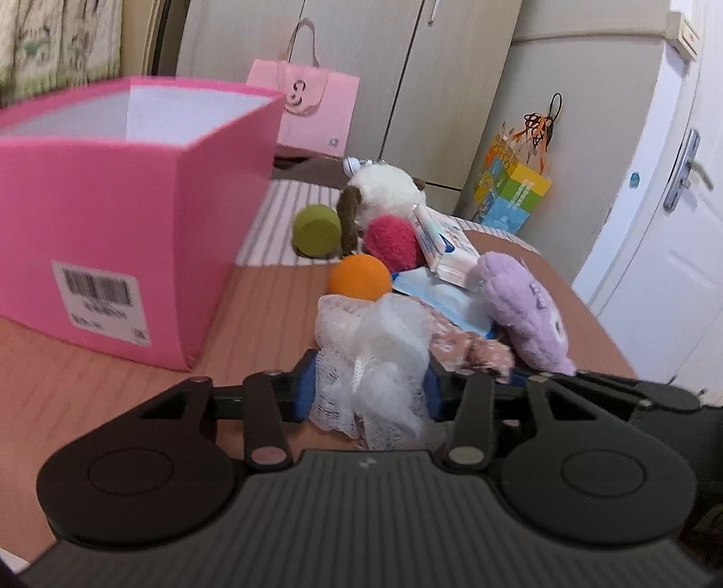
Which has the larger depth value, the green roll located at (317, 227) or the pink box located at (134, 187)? the green roll
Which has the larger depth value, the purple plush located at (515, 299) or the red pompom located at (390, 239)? the red pompom
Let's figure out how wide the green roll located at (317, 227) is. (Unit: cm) 3.6 centimeters
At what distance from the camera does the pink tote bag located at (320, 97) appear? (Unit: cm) 81.8 centimeters
